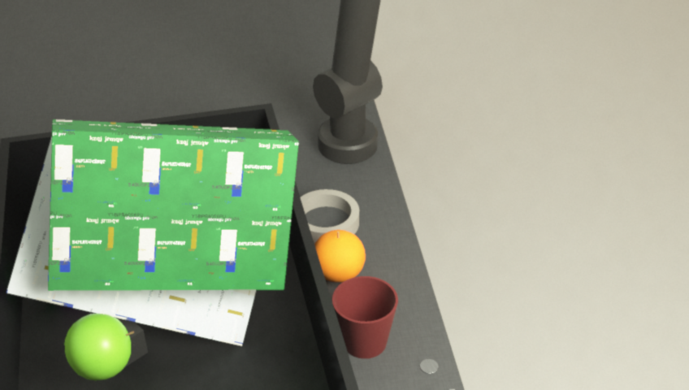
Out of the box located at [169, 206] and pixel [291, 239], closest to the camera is the box located at [169, 206].
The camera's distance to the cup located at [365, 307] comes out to 1.23 m.
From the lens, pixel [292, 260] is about 1.34 m away.
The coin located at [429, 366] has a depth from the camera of 1.19 m.
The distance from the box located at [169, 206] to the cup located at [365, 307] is 0.30 m.
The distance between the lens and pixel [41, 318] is 1.26 m.
